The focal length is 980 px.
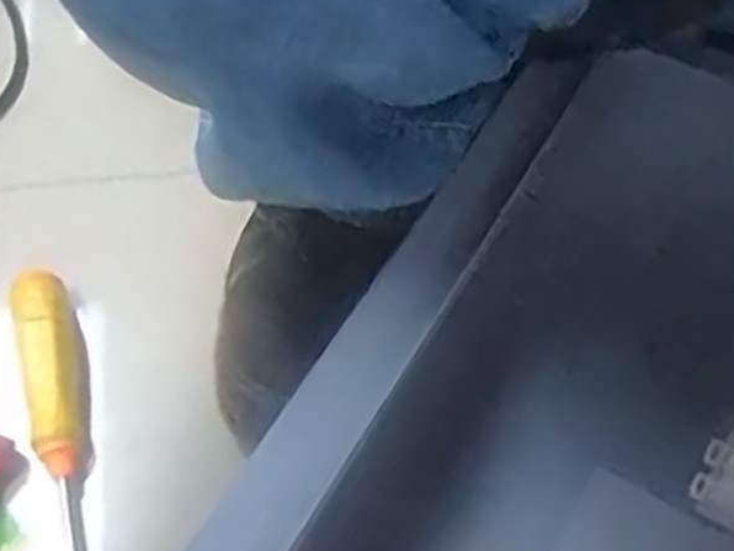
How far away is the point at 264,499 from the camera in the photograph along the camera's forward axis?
1.121 ft

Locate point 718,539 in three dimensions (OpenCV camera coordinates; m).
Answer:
(0.149, 0.111, 0.422)

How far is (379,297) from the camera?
0.381 metres

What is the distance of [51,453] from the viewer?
0.491 metres

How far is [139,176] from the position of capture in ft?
2.008

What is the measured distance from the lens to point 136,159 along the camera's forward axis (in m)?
0.610

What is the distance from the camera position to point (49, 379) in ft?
1.654

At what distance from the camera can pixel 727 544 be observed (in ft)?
1.376

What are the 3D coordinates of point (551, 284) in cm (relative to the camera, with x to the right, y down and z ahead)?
(10.4, 0.5, 55.7)

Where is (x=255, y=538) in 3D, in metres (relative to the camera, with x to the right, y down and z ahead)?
(-0.038, 0.089, 0.335)

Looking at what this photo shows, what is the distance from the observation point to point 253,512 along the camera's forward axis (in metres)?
0.339

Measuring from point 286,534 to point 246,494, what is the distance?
0.76 inches

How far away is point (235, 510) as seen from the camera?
33.9 cm
